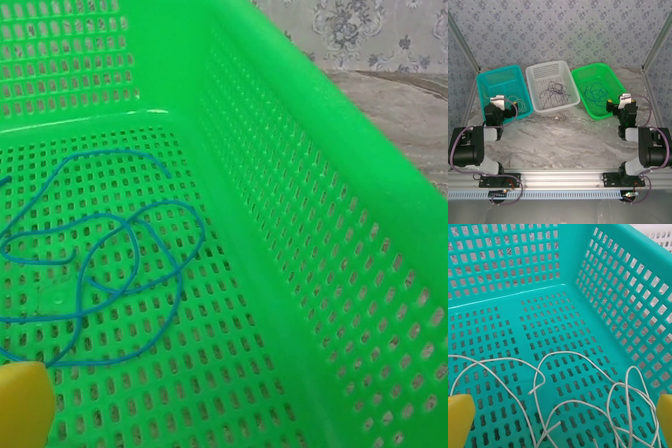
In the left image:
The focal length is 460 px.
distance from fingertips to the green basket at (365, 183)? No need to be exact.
~8 cm
